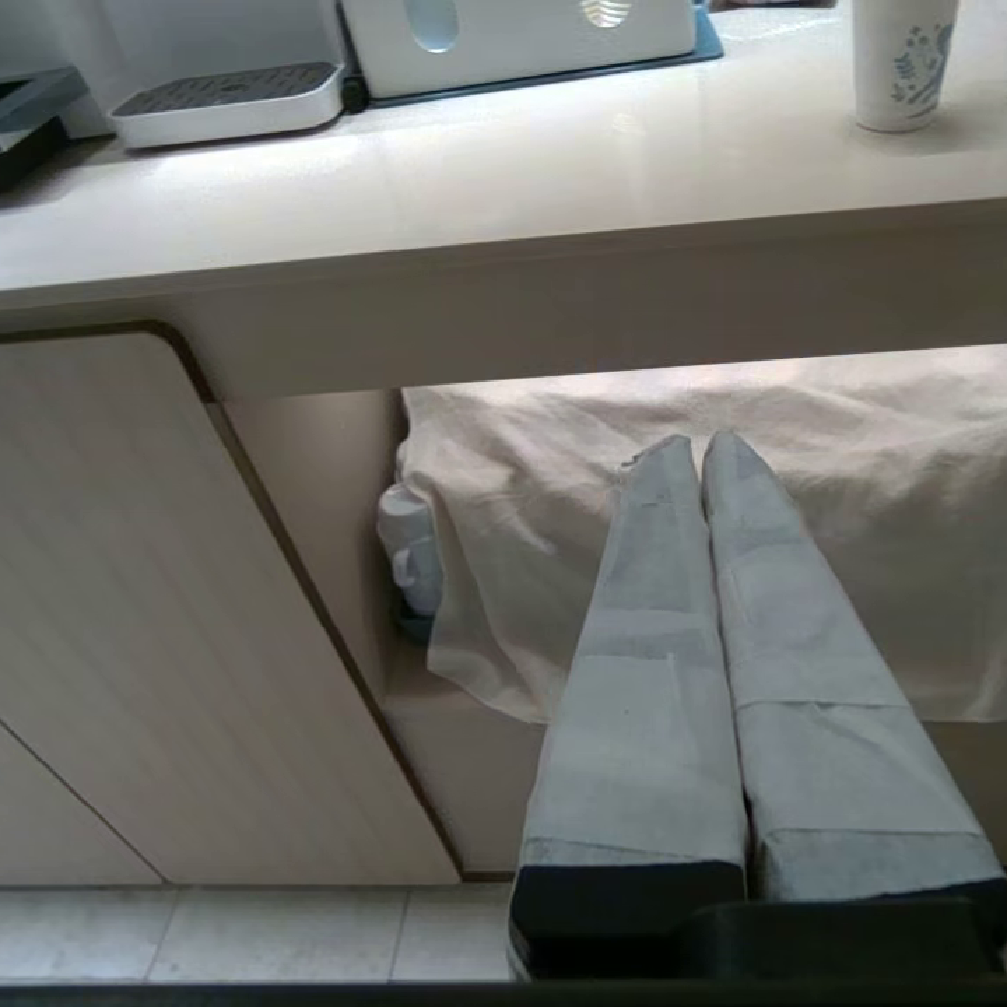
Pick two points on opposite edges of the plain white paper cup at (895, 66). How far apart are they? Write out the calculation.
Real span ≈ 5.6 cm
Opposite edges: (853, 66), (946, 66)
Span in the image = 946 - 853 = 93 px
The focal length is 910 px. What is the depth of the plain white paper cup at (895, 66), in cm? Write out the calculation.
Depth = focal length × real span / span in the image = 910 × 5.6 / 93 = 54.8 cm
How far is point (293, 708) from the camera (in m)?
0.899
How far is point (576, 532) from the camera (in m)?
0.880
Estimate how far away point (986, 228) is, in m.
0.528
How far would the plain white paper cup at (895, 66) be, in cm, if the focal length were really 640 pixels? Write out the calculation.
Depth = focal length × real span / span in the image = 640 × 5.6 / 93 = 38.5 cm
